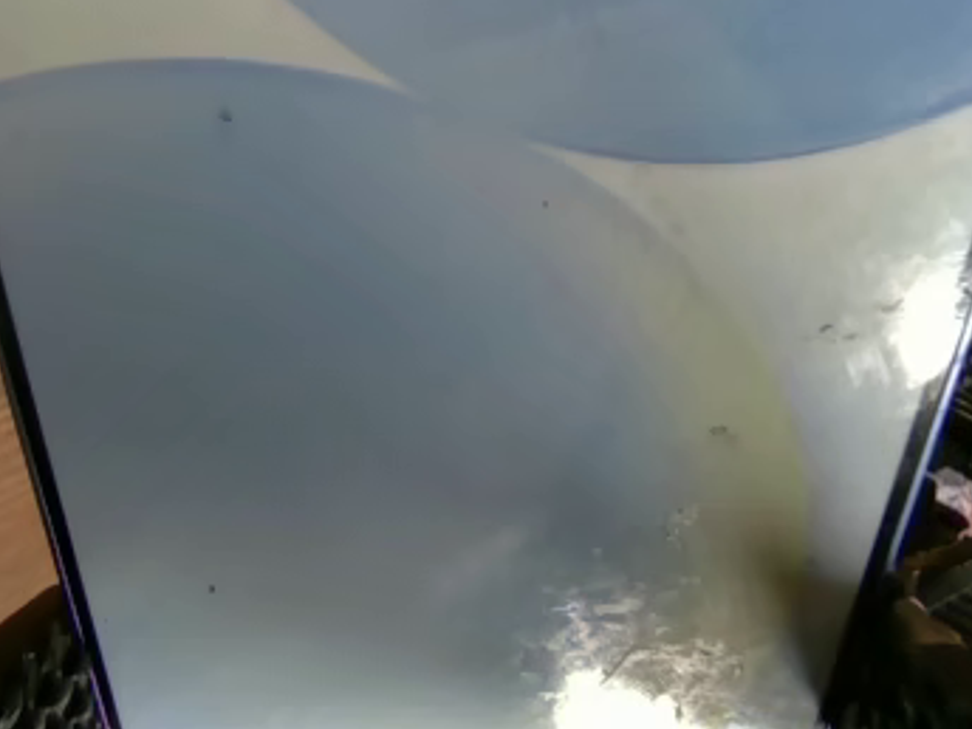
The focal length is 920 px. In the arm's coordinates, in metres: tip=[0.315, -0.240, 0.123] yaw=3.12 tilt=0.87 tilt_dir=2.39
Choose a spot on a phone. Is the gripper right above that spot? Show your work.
Phone: pixel (490, 117)
Going straight down, the gripper lands at: (422, 637)
Offset right in the picture ~ 0.018 m
Offset up in the picture ~ 0.052 m
Picture right, in the arm's axes = (cos(yaw), sin(yaw)) = (cos(3.12), sin(3.12)) = (-1.000, 0.022)
Picture up, in the arm's axes = (-sin(yaw), cos(yaw)) = (-0.022, -1.000)
Move = offset right * picture right + offset up * picture up = 0.018 * (-1.000, 0.022) + 0.052 * (-0.022, -1.000) = (-0.019, -0.052) m
New position = tip + move = (0.315, -0.240) + (-0.019, -0.052) = (0.296, -0.292) m
Distance to move = sqrt((-0.019)**2 + (-0.052)**2) = 0.055 m
Lined up (within 0.02 m)? 0.055 >= 0.02, so no
